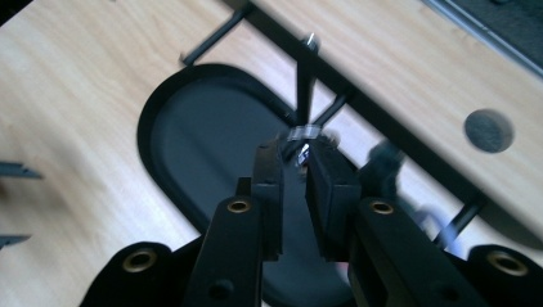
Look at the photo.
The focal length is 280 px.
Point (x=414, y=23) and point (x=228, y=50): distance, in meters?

0.227 metres.

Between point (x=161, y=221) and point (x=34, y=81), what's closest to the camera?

Point (x=161, y=221).

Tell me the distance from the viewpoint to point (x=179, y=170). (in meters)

0.311 metres.

